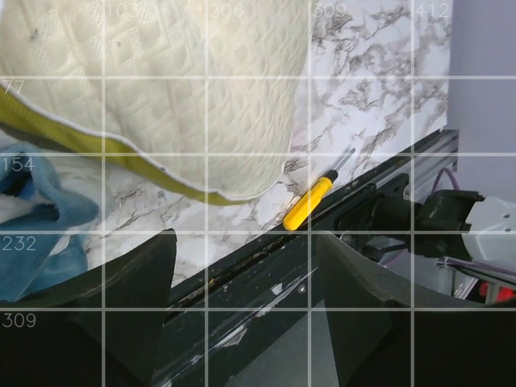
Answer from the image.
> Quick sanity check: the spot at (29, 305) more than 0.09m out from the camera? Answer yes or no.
no
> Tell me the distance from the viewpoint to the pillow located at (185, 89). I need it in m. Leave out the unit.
0.159
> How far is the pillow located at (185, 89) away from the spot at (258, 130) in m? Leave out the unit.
0.057
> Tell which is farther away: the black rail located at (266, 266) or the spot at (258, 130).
black rail located at (266, 266)
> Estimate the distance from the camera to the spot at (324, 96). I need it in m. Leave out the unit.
0.381
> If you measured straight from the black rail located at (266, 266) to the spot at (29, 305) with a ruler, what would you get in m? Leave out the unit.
0.324
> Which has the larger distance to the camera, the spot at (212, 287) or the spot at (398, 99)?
spot at (398, 99)
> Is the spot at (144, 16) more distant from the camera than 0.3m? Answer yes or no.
no
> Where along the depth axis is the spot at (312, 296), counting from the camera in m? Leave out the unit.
0.443
